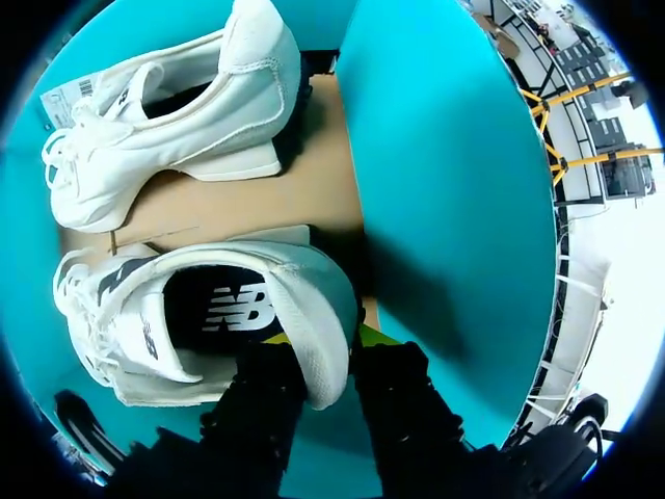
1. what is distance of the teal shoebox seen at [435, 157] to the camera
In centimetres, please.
Estimated at 7.9 centimetres.
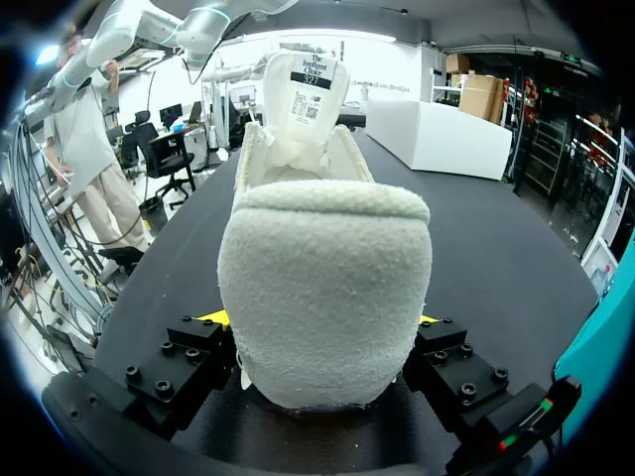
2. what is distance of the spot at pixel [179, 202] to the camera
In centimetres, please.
Estimated at 172.5 centimetres.
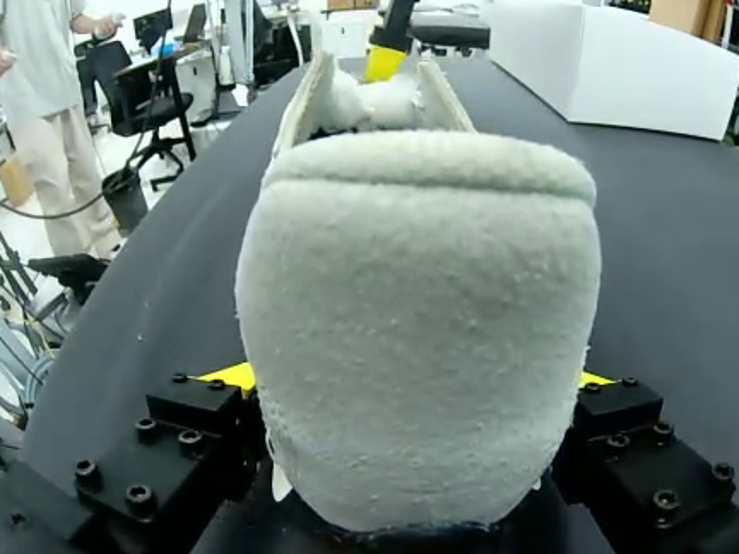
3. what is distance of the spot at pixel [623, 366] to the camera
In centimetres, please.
Estimated at 13.2 centimetres.
